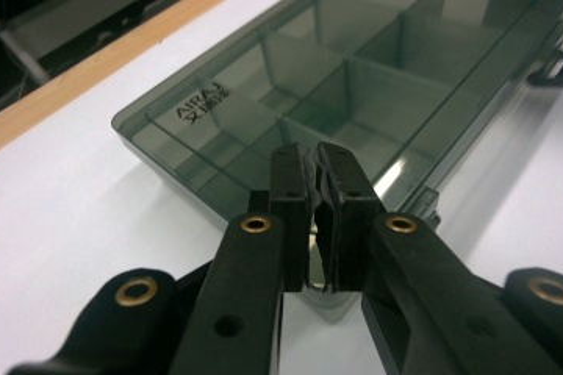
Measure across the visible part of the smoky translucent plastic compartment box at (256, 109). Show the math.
Real size ≈ 17.7 cm
Edges: (114, 117), (507, 95)
Apparent size = √((507 − 114)² + (117 − 95)²) = 394 px
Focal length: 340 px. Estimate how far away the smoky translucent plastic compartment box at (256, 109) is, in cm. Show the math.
Depth = focal length × real size ÷ apparent size = 340 × 17.7 ÷ 394 = 15.3 cm
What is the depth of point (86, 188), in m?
0.206
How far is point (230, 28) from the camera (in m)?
0.293
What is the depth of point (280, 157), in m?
0.102
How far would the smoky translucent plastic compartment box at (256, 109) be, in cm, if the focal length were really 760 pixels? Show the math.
Depth = focal length × real size ÷ apparent size = 760 × 17.7 ÷ 394 = 34.1 cm
